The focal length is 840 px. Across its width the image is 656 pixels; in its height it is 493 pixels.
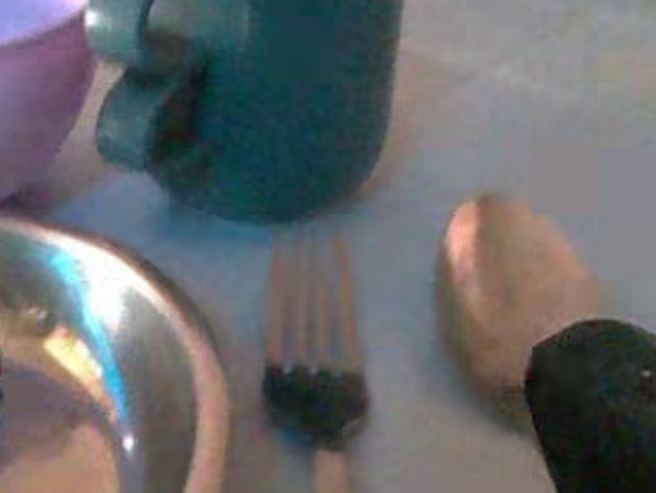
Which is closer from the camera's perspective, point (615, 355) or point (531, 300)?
point (615, 355)

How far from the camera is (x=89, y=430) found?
16.1 centimetres

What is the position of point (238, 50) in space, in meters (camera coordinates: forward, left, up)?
(0.205, 0.022, 0.048)

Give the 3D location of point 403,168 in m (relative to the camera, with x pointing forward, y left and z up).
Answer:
(0.273, -0.023, 0.025)

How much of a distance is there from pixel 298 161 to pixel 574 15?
9.52 inches

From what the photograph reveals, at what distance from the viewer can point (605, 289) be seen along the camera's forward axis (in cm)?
21.9

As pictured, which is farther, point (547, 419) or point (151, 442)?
point (151, 442)

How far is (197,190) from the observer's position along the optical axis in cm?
23.1

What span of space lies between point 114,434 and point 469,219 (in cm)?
10.0

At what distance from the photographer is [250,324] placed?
194 mm

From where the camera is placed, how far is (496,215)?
0.697 ft

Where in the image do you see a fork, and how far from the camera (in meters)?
(320,436), 0.165 meters

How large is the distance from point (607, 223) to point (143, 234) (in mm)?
130

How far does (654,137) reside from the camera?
0.301 meters

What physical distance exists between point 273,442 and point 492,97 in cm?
20.2

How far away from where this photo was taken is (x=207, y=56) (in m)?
0.207

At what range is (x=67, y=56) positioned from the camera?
20.6 cm

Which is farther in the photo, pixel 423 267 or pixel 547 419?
pixel 423 267
